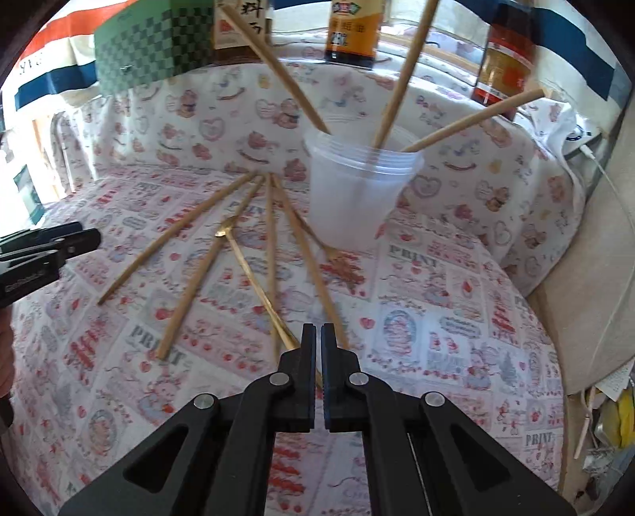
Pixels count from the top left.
What's the depth to pixel [375, 108]?
[A] 4.9 in [B] 12.7 in [C] 7.9 in [D] 3.0 in
[C]
What's the depth to pixel [347, 228]?
[A] 3.8 in [B] 1.8 in [C] 17.2 in [D] 8.1 in
[D]
What's the depth to the translucent plastic cup at pixel [357, 195]?
[A] 10.5 in [B] 6.9 in [C] 4.5 in
[B]
What's the depth to pixel [204, 102]?
[A] 8.5 in [B] 17.1 in
[A]
What's the depth to the gold spoon at pixel [254, 286]?
[A] 7.4 in [B] 1.8 in [C] 3.7 in
[A]
What's the depth to pixel [258, 124]?
[A] 9.3 in [B] 16.1 in [C] 5.3 in
[A]
